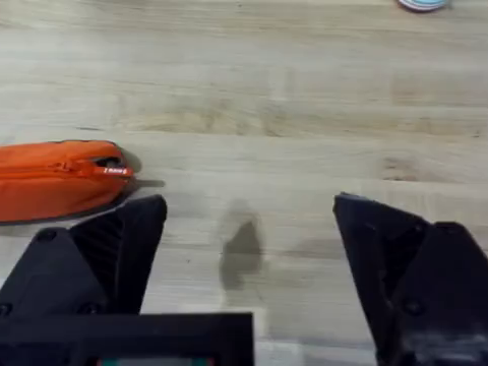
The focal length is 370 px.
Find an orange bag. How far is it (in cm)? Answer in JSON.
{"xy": [34, 182], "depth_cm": 35.0}
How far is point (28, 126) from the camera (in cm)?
45.8
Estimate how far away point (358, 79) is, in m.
0.447
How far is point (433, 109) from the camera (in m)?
0.432
